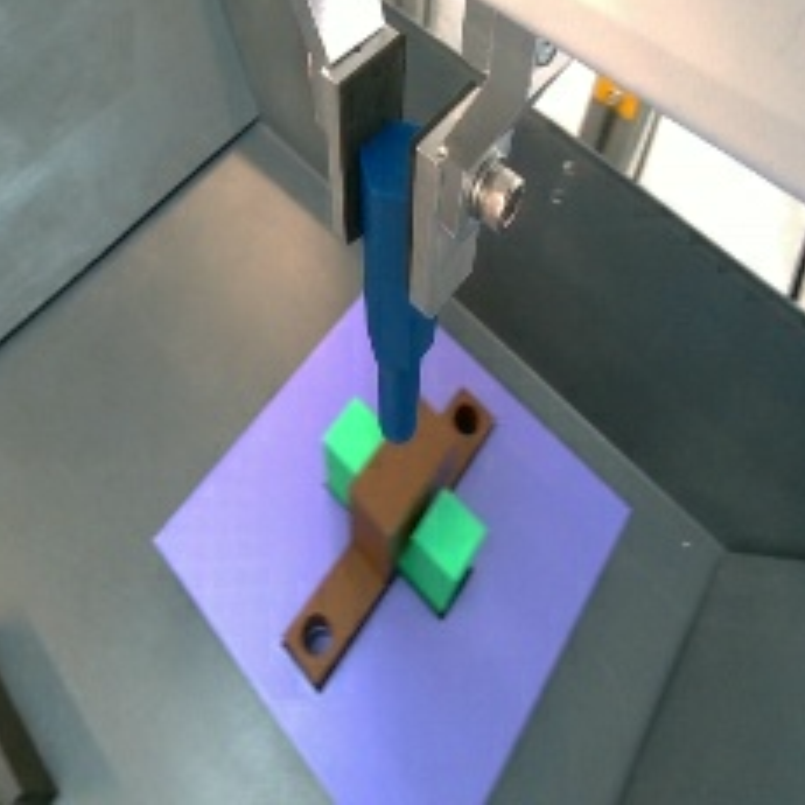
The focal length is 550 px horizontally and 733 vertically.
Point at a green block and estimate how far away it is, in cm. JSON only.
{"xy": [439, 558], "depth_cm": 30.3}
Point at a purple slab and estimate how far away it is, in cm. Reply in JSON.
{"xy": [425, 708], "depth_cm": 32.3}
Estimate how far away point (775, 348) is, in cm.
34.7
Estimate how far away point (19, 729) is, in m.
0.35
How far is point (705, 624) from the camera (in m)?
0.39
